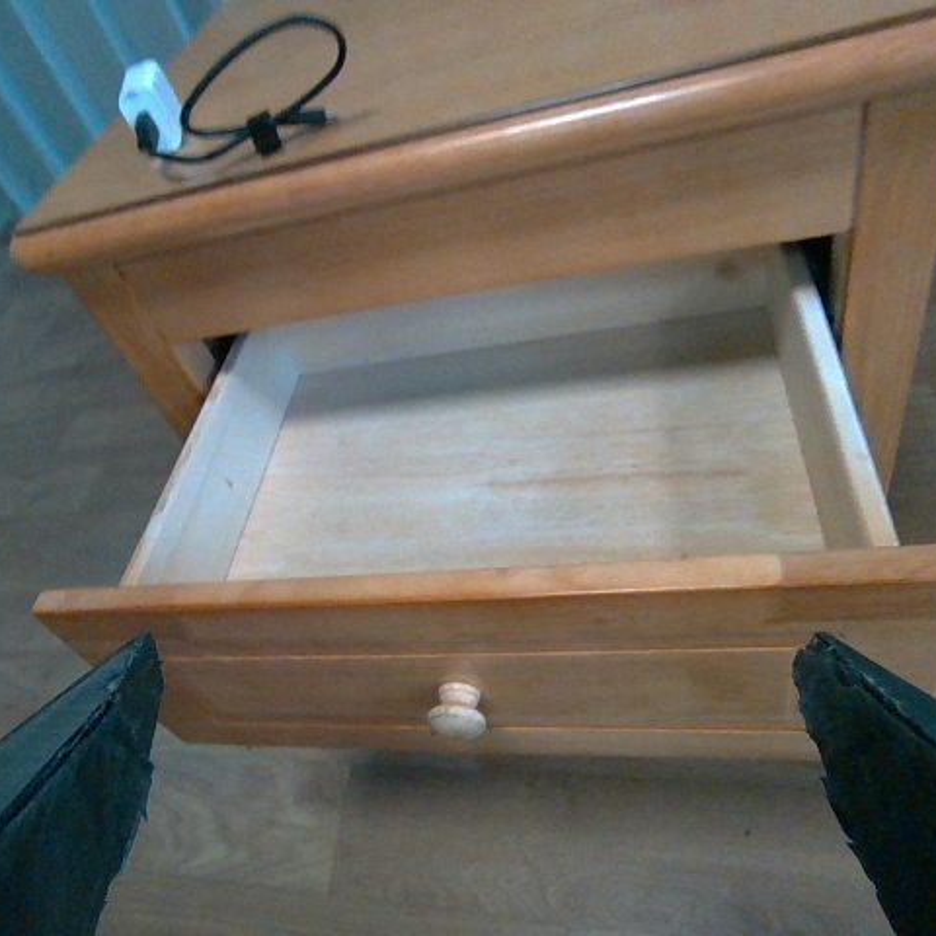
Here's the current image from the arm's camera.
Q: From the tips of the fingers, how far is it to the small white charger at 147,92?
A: 406 mm
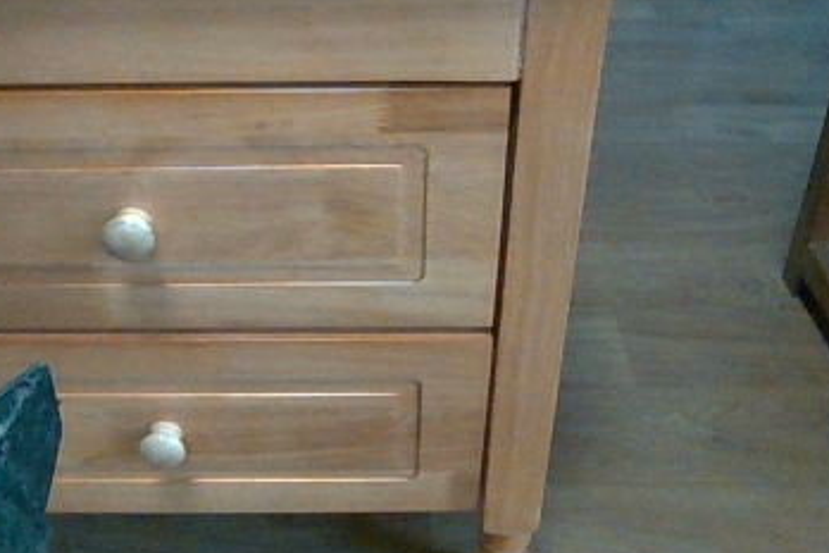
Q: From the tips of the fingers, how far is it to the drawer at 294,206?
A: 364 mm
